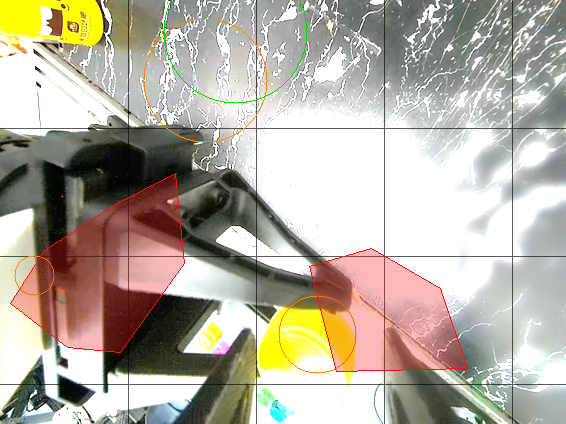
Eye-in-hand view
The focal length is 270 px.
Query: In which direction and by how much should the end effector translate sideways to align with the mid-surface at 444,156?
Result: Centering the tool tip on the mid-surface at 444,156 calls for a sideways translation of 5.0 inches right.
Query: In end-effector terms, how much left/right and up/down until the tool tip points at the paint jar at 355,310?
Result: In the wrist camera view, aligning the jaws with the paint jar at 355,310 takes a move of 0.5 inches right and 0.1 inches up.
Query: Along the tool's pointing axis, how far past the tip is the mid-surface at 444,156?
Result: Projected onto the approach axis, the distance from the fingertips to the mid-surface at 444,156 comes to 8.0 inches.
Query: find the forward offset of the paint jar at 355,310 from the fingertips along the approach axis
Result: The gripper's remaining advance to be level with the paint jar at 355,310 is 0.5 inches.
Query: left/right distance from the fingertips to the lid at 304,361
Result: The left-right offset of the lid at 304,361 with respect to the end effector is 0.2 inches left.
